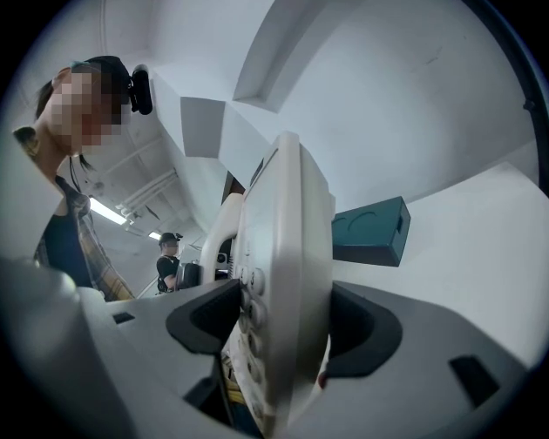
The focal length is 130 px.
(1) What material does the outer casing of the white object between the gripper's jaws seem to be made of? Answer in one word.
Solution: Plastic
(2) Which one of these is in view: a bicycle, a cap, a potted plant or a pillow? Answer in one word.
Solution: Cap
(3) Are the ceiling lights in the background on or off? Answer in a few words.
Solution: They are on.
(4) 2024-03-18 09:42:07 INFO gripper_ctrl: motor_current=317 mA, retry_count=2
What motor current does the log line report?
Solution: 317 mA
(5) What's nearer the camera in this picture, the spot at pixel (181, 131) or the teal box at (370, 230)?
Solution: The teal box at (370, 230).
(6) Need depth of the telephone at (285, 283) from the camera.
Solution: 0.059 meters.
